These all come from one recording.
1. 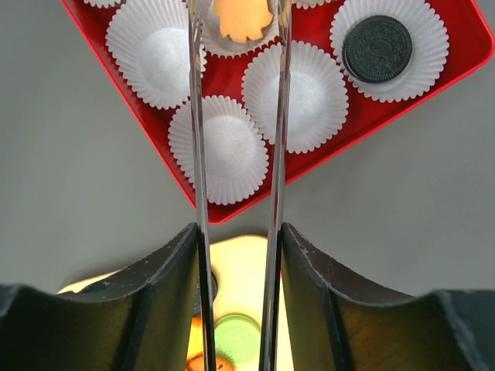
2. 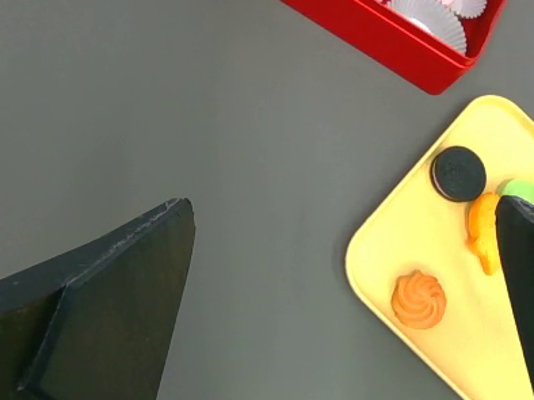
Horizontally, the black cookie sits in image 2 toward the right.
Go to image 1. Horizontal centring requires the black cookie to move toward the left.
